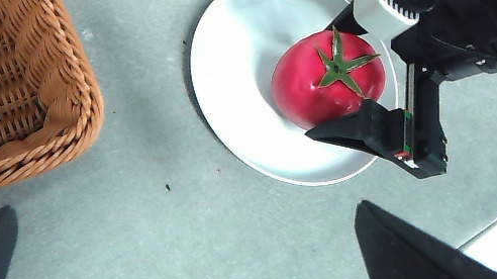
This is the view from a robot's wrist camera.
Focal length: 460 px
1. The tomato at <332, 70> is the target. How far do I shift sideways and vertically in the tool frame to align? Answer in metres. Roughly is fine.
Shift 0.10 metres right and 0.02 metres down.
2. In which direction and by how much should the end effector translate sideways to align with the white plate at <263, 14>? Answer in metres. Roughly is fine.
My estimate is 0.07 metres right.
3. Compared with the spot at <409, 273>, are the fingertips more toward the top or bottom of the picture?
The fingertips are closer to the top edge than the spot at <409, 273>.
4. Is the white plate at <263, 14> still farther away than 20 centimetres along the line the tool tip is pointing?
Yes.
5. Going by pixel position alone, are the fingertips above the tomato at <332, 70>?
No.
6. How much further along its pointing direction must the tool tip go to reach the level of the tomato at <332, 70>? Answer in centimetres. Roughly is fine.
22 centimetres in the pointing direction.
